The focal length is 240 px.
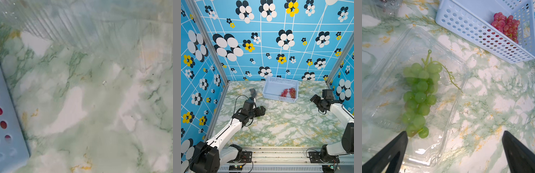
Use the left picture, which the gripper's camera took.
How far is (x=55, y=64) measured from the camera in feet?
0.821

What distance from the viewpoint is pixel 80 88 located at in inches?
9.27

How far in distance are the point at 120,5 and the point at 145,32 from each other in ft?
0.113

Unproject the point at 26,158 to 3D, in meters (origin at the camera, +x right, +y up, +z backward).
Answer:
(-0.062, -0.071, -0.267)

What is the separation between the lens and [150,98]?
19.9 centimetres

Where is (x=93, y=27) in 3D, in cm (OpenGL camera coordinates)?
(0.9, 5.3, -22.5)

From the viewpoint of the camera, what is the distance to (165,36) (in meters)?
0.191

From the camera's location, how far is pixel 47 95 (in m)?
0.257

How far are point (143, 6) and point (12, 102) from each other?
6.95 inches

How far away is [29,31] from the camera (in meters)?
0.266

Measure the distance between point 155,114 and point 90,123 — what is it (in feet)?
0.211

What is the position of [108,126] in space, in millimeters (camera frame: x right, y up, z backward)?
(22, -33, -221)

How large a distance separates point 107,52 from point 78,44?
0.033 meters

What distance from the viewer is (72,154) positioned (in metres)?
0.243

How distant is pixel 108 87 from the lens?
0.720 ft

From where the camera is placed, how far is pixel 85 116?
23.4 centimetres
